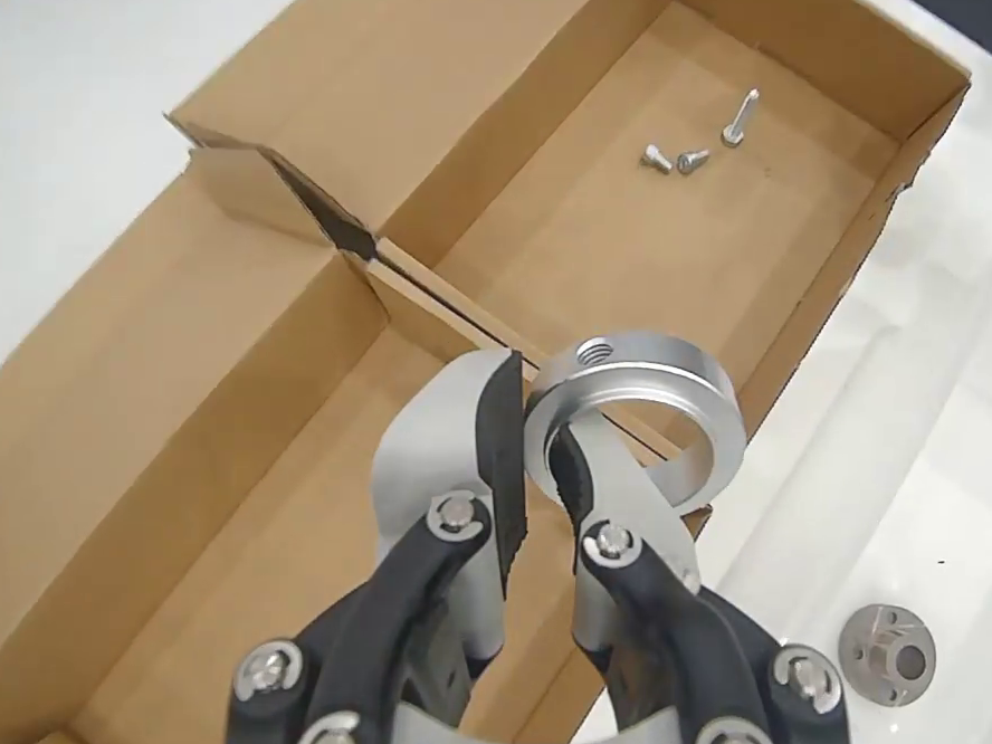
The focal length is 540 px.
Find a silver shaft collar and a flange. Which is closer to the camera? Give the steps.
Silver shaft collar: pixel (636, 389), depth ≈ 12.2 cm
Flange: pixel (889, 652), depth ≈ 28.2 cm
Comparison: 12.2 < 28.2
Closer: silver shaft collar
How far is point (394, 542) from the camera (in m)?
0.095
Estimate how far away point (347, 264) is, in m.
0.280
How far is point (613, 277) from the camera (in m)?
0.343
